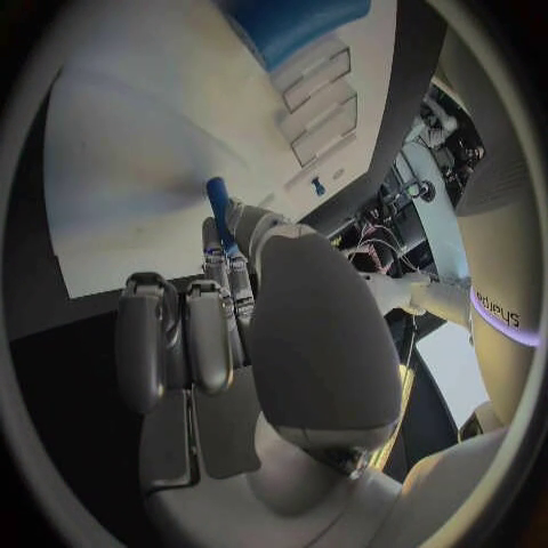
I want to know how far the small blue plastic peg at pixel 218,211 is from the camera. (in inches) around 4.7 in
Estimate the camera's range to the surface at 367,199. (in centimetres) around 50.4 cm
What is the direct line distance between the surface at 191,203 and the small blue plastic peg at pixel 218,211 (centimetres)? around 3.3 cm
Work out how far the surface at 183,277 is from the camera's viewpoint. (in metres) around 0.264 m
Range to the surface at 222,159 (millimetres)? around 106 mm
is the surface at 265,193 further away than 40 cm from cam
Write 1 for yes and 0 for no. 0
